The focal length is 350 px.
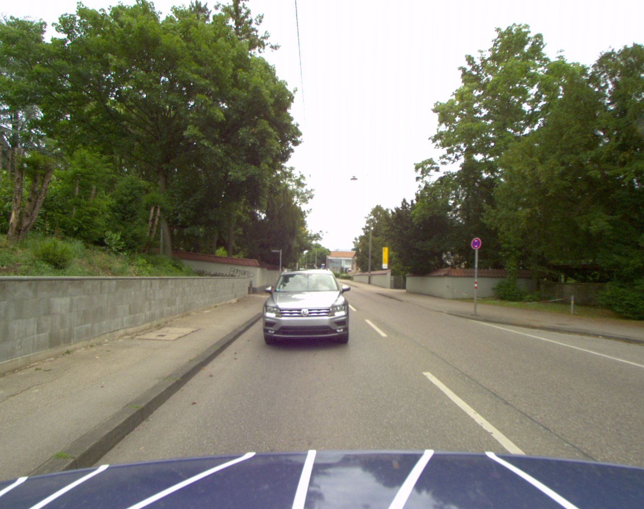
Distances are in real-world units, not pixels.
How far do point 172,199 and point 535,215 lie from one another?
16.8 meters

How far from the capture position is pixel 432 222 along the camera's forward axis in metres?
24.2

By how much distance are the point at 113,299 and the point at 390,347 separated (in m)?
5.73

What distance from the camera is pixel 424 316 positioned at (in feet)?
45.1

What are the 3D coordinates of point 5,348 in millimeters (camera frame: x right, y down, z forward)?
(-4035, 1192, 4219)

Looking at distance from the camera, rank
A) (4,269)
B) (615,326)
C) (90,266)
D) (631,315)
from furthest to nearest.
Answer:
(631,315)
(615,326)
(90,266)
(4,269)

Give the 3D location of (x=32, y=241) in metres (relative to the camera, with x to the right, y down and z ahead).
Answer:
(-7.40, -0.32, 8.66)

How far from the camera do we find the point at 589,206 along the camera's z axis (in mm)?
13450

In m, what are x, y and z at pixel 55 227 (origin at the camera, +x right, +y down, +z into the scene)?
(-7.40, -0.74, 9.46)

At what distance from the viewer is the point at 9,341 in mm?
4279

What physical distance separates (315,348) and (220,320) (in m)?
4.39

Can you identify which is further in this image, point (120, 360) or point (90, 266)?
point (90, 266)

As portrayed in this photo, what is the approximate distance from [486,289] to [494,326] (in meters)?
11.8

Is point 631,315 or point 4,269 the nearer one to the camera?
point 4,269

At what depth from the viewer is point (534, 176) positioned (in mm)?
12615

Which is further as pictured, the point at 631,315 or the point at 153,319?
the point at 631,315

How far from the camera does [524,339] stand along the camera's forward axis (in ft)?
30.0

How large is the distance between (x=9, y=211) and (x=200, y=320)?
5252mm

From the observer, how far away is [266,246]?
26.2m

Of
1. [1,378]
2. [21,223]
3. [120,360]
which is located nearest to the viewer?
[1,378]

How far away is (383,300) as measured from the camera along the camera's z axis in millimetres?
21479

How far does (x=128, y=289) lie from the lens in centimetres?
718

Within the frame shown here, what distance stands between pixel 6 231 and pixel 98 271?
2058mm
